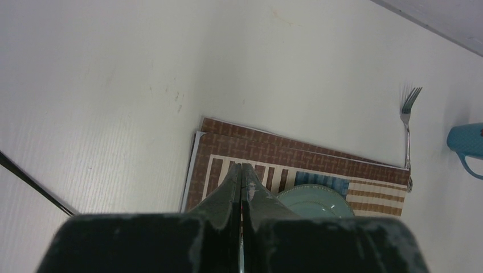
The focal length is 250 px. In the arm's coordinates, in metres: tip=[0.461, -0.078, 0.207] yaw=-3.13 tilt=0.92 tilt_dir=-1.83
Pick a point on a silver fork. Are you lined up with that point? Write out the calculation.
Silver fork: pixel (406, 105)
Where the gripper would land if lowered straight down: (195, 149)
Error right in the image ≈ 0.391 m
Error up in the image ≈ 0.073 m
Image right, in the arm's axes = (cos(yaw), sin(yaw)) = (cos(-3.13), sin(-3.13)) = (-1.000, -0.012)
Image up, in the arm's axes = (-sin(yaw), cos(yaw)) = (0.012, -1.000)
Move = error right · image right + error up · image up = 0.391 · (-1.000, -0.012) + 0.073 · (0.012, -1.000) = (-0.390, -0.078) m
New position = tip + move = (0.461, -0.078) + (-0.390, -0.078) = (0.071, -0.156) m
Length of the move = √((-0.390)² + (-0.078)²) = 0.398 m
Lined up (within 0.02 m)? 0.398 ≥ 0.02, so no
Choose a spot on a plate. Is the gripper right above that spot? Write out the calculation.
Plate: pixel (312, 200)
Where the gripper would land if lowered straight down: (195, 149)
Error right in the image ≈ 0.179 m
Error up in the image ≈ -0.083 m
Image right, in the arm's axes = (cos(yaw), sin(yaw)) = (cos(-3.13), sin(-3.13)) = (-1.000, -0.012)
Image up, in the arm's axes = (-sin(yaw), cos(yaw)) = (0.012, -1.000)
Move = error right · image right + error up · image up = 0.179 · (-1.000, -0.012) + (-0.083) · (0.012, -1.000) = (-0.180, 0.081) m
New position = tip + move = (0.461, -0.078) + (-0.180, 0.081) = (0.281, 0.003) m
Length of the move = √((-0.180)² + 0.081²) = 0.197 m
Lined up (within 0.02 m)? 0.197 ≥ 0.02, so no
